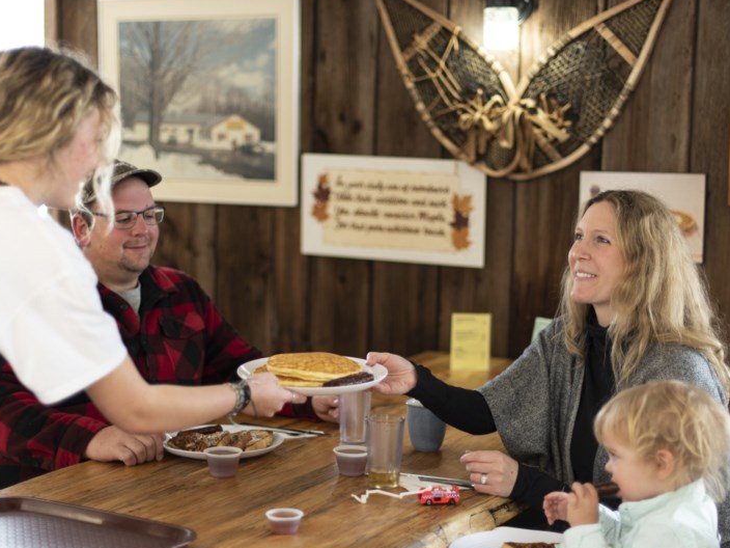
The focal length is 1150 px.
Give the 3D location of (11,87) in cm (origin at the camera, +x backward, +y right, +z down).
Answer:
(-163, -50, -26)

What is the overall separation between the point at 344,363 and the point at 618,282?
0.58m

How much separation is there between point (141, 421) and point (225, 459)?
50 centimetres

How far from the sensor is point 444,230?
3578 mm

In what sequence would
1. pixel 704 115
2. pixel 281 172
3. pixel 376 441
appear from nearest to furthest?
pixel 376 441 → pixel 704 115 → pixel 281 172

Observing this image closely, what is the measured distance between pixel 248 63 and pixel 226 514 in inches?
85.6

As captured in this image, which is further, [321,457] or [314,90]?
[314,90]

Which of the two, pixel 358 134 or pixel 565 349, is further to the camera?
pixel 358 134

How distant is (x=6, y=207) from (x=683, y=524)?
107 centimetres

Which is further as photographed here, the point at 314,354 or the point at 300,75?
the point at 300,75

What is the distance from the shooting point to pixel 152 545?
1.77 meters

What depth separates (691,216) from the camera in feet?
10.5

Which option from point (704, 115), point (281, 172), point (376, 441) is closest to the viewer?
point (376, 441)

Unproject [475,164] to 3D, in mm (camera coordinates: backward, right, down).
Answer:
(-3478, 332, -328)

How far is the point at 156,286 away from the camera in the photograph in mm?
2792

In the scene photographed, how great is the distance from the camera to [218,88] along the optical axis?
3884 mm

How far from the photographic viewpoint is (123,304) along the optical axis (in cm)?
269

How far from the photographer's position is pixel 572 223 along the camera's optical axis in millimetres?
3390

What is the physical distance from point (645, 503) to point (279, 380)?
0.75m

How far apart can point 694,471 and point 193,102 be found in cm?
260

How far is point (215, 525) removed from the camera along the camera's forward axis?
1880 millimetres

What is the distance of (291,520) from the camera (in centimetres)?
184

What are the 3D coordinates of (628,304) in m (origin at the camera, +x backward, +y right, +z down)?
(-2.31, 0.53, 0.06)
